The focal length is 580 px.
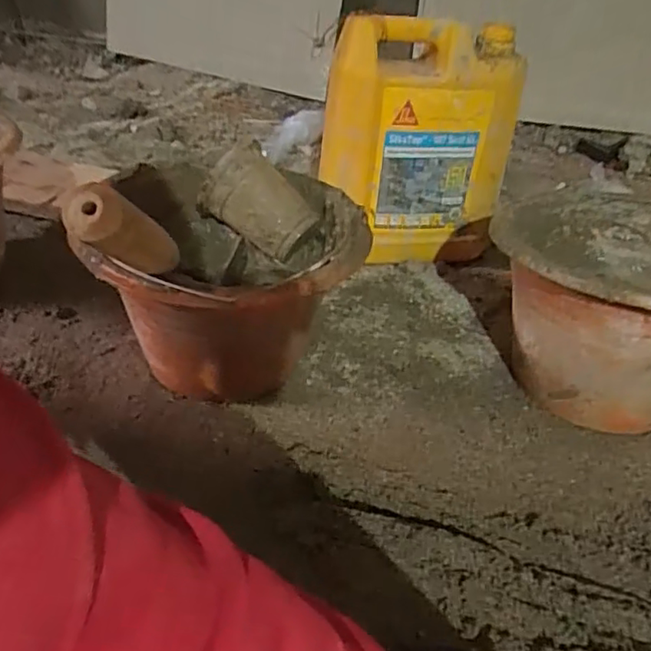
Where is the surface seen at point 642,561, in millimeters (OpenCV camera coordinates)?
(240, 179, 442)

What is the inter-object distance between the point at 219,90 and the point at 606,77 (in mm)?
890

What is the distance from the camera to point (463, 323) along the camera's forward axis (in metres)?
0.675

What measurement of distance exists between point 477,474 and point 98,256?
36.0 centimetres

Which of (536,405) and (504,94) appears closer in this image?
(536,405)

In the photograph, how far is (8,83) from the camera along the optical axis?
54.09 inches

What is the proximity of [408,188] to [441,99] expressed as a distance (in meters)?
0.106

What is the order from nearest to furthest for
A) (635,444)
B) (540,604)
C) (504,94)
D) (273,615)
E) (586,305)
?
1. (273,615)
2. (540,604)
3. (586,305)
4. (635,444)
5. (504,94)

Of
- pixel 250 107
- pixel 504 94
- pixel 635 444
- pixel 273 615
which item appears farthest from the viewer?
pixel 250 107

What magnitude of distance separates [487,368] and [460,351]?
0.034 meters

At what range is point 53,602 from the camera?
0.143 m

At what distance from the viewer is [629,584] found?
434 millimetres

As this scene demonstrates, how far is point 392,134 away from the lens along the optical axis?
655 millimetres

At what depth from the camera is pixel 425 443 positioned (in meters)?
0.534

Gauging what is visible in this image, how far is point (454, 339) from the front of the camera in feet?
2.121

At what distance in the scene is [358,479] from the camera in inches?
19.52

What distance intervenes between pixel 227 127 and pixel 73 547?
1190 millimetres

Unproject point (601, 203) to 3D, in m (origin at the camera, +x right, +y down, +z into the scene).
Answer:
(0.290, -0.128, 0.613)

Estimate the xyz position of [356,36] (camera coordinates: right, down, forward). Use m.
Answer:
(0.032, -0.299, 0.603)

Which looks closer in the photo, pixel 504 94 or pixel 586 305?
pixel 586 305

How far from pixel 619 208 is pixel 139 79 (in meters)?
1.225

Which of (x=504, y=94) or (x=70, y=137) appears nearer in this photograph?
(x=504, y=94)

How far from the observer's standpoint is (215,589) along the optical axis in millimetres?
176
